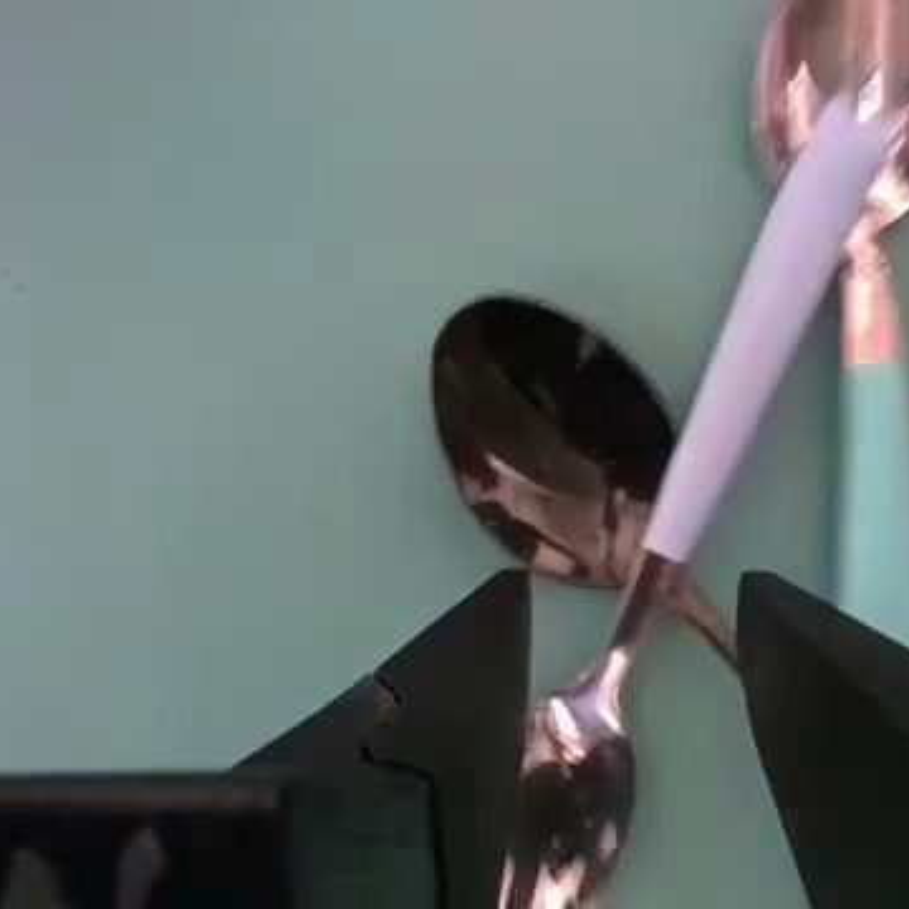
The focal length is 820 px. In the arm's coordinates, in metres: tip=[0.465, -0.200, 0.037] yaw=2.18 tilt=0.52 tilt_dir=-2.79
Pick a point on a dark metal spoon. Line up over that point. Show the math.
Dark metal spoon: at (546, 405)
Spot straight below the gripper: (595, 600)
Gap right in the picture ~ -0.009 m
Gap up in the picture ~ 0.033 m
Picture right, in the arm's axes = (cos(yaw), sin(yaw)) = (cos(2.18), sin(2.18)) = (-0.572, 0.820)
Picture up, in the arm's axes = (-sin(yaw), cos(yaw)) = (-0.820, -0.572)
Move = gap right * picture right + gap up * picture up = -0.009 * (-0.572, 0.820) + 0.033 * (-0.820, -0.572) = (-0.022, -0.026) m
New position = tip + move = (0.465, -0.200) + (-0.022, -0.026) = (0.443, -0.226) m
Length of the move = sqrt((-0.022)**2 + (-0.026)**2) = 0.034 m
Lined up already (within 0.02 m)? 0.034 >= 0.02, so no
